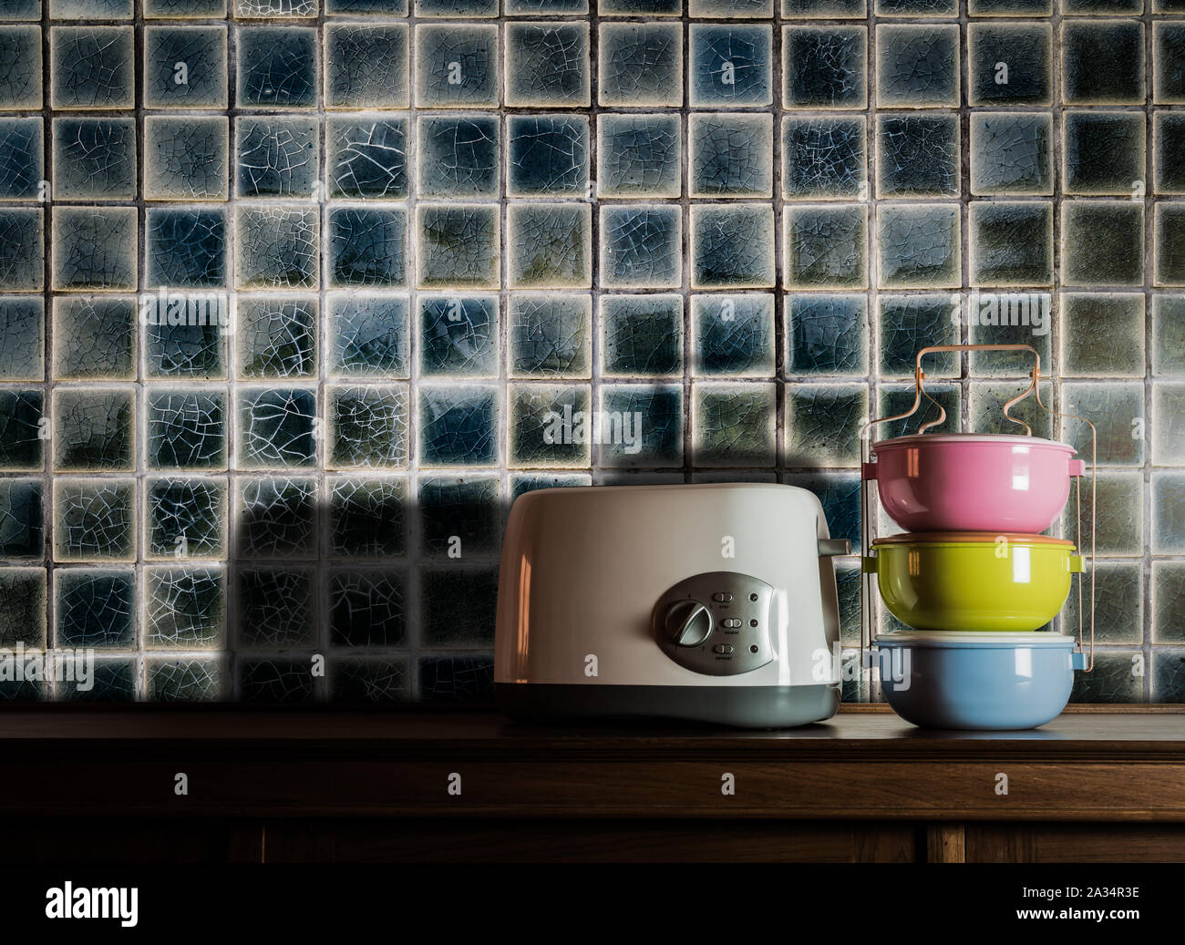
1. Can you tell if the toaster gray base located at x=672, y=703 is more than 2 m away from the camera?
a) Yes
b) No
b)
